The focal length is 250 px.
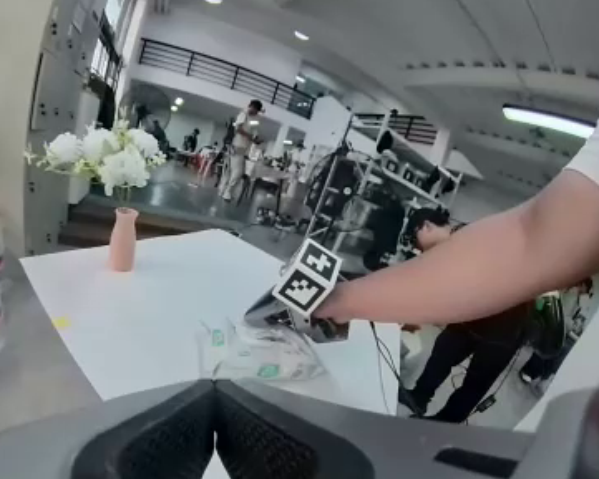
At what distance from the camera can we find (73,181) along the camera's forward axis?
1.58 meters

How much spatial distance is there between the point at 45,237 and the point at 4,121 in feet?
2.91

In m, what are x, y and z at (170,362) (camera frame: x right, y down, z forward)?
(-0.175, 0.178, 0.298)

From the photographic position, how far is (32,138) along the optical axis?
2.577ft

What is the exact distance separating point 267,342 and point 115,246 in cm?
36.2

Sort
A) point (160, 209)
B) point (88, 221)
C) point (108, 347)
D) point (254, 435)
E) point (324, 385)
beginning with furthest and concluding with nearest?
point (160, 209), point (88, 221), point (324, 385), point (108, 347), point (254, 435)

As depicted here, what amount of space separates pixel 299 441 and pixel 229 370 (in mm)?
301

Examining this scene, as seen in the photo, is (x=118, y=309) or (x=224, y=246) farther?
(x=224, y=246)

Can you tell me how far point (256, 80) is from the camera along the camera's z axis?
15.785ft

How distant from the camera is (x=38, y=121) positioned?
80.5cm

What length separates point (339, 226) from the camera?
126.25 inches

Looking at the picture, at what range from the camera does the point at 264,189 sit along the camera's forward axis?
14.311 ft

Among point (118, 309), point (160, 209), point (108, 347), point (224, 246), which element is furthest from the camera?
point (160, 209)

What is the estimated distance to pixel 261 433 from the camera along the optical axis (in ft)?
0.23

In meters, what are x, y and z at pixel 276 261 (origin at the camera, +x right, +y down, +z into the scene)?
(-0.078, 0.075, 0.878)

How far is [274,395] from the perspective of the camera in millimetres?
89

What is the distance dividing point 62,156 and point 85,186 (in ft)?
7.86

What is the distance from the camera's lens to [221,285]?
564 mm

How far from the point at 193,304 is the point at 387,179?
3.34 metres

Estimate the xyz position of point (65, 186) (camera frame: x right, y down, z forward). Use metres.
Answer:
(-1.844, -0.493, 1.437)

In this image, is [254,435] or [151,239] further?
[151,239]

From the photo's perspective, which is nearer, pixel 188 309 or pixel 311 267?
pixel 311 267

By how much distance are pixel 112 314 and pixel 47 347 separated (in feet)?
3.27
